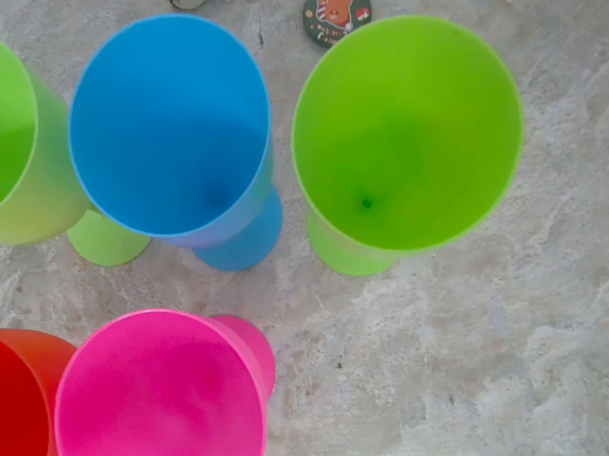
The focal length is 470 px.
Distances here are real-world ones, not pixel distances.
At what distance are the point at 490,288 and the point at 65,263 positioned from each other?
0.315m

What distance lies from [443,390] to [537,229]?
0.123 m

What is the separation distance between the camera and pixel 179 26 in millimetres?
193

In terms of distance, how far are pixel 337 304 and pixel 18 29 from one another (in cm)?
32.8

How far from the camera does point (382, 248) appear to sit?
0.577 ft

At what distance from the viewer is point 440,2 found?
37.3cm

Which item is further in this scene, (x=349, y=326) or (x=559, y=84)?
(x=559, y=84)

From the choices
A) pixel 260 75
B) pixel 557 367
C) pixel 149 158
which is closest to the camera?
pixel 260 75

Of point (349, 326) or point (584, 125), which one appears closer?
point (349, 326)

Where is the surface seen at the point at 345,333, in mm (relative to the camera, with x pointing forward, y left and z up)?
(334, -27, -73)

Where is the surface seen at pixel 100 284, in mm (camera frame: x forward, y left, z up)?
(340, 159, -41)

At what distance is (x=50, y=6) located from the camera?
0.376m

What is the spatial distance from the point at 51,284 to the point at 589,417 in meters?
0.396

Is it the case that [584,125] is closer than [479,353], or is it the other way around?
[479,353]

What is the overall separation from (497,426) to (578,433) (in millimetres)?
52

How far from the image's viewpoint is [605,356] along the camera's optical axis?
0.331 m

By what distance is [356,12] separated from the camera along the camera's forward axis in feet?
1.201

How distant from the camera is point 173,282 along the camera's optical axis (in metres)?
0.340

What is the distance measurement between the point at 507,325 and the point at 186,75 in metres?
0.260

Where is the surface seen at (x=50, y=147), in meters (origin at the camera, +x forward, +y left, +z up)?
(0.192, 0.109, 0.032)

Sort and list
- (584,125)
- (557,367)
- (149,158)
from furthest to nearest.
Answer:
(584,125), (557,367), (149,158)

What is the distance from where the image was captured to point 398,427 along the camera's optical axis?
0.323 metres

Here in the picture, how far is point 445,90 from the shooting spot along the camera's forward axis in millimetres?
211
